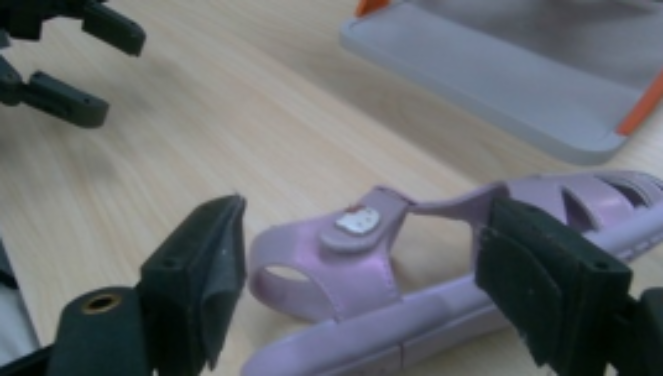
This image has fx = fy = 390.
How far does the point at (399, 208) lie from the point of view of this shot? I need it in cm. 14.8
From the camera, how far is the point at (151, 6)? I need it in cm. 42.1
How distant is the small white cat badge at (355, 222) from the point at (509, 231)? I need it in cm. 5.6
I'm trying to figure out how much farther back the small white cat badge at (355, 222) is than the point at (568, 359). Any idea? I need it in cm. 6.5
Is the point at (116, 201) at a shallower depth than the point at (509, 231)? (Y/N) N
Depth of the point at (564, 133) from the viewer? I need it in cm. 24.2
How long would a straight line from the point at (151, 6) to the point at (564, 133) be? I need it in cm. 42.1
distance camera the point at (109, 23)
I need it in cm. 26.8
